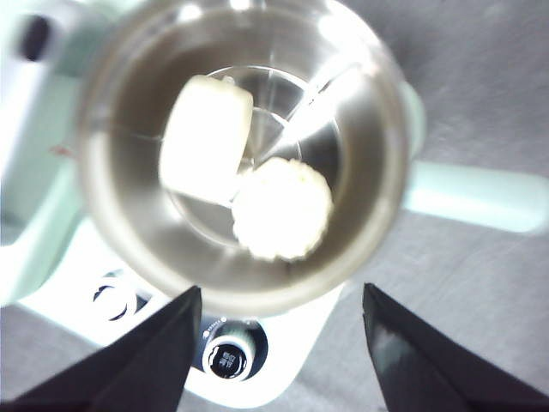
If the left and right halves of the photo were swapped, would the steamer end up in the right half?
1. yes
2. no
2.
Would denying that the steamer is to the right of the smooth bun at 204,138 be a mistake?
1. yes
2. no
1.
